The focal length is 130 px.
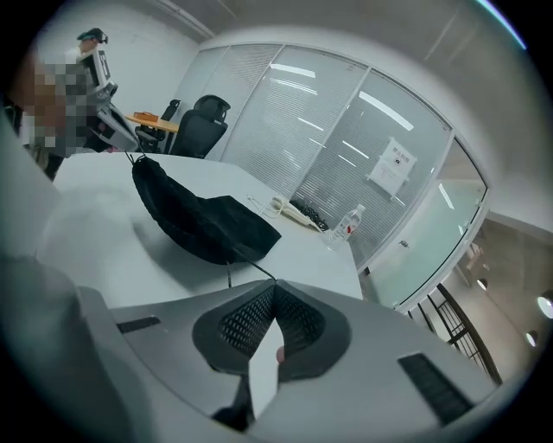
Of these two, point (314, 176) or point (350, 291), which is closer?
point (350, 291)

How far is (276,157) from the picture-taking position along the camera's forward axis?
132.7cm

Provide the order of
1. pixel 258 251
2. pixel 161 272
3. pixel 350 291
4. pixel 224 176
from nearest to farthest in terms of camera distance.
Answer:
pixel 161 272 → pixel 258 251 → pixel 350 291 → pixel 224 176

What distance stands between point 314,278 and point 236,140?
1.706 meters

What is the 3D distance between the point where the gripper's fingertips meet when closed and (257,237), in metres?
0.243

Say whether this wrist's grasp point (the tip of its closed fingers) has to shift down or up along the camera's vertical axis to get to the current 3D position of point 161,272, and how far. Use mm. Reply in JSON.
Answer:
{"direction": "down", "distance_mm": 29}

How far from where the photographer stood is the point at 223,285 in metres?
0.195

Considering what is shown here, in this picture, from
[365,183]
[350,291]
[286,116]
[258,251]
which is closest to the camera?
[258,251]

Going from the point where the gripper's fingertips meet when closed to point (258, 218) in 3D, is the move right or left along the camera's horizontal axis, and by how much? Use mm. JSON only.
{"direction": "left", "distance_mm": 51}

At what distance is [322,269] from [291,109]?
1509mm

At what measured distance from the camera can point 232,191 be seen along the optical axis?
1.733ft

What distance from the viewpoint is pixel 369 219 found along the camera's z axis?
1.126 m

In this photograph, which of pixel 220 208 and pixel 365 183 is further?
pixel 365 183

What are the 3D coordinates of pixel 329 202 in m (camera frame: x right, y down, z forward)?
(0.524, -0.159, 1.238)

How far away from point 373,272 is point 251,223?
249.7cm

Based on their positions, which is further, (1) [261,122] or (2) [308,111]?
(1) [261,122]

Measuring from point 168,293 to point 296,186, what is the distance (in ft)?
4.315

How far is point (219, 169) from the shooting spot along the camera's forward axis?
2.267 ft

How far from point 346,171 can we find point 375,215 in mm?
516

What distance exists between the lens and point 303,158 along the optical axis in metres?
1.228

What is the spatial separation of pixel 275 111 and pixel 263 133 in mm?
284

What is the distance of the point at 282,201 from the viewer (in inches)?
22.86

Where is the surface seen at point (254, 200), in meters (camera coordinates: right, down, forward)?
(-0.098, -0.082, 0.569)

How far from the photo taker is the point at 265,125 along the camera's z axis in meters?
1.279

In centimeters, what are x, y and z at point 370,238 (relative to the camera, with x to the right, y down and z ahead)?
(95.5, 19.9, 116.3)

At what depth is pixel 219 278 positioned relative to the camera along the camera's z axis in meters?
0.203

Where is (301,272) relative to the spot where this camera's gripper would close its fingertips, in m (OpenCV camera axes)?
(0.072, 0.089, 0.225)
